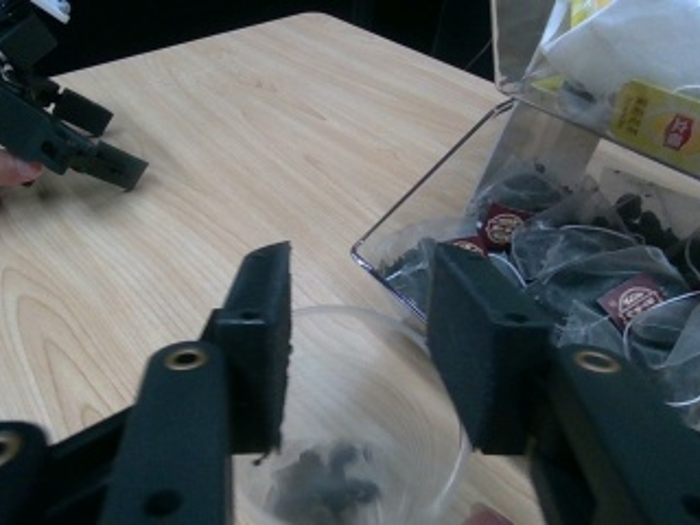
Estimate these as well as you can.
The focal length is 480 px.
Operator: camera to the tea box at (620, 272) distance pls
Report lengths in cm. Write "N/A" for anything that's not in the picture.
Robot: It's roughly 18.4 centimeters from the lens.
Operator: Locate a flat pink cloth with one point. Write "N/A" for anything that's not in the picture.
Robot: N/A
